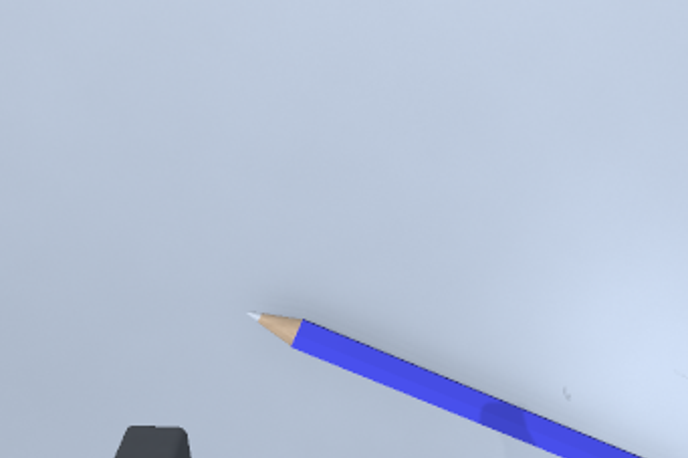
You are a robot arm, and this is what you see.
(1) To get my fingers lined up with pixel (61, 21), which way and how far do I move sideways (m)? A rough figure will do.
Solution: Probably 0.09 m left.
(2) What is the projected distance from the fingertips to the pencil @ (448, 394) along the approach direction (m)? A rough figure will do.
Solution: Looks like 0.08 m.
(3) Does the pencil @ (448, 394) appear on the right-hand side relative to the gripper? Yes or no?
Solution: No.
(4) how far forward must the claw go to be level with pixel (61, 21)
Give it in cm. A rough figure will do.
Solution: Looks like 11 cm.
